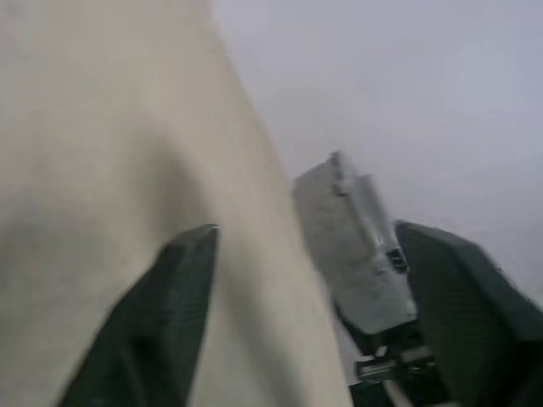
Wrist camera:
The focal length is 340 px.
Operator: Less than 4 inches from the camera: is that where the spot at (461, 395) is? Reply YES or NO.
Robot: YES.
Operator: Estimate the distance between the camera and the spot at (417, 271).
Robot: 3.6 inches.
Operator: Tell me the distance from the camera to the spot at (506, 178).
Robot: 34.0 inches.
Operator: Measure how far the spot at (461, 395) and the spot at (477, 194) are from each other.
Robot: 37.7 inches.
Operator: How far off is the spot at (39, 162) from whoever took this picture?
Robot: 4.8 inches.
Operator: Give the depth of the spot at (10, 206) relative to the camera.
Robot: 4.1 inches.
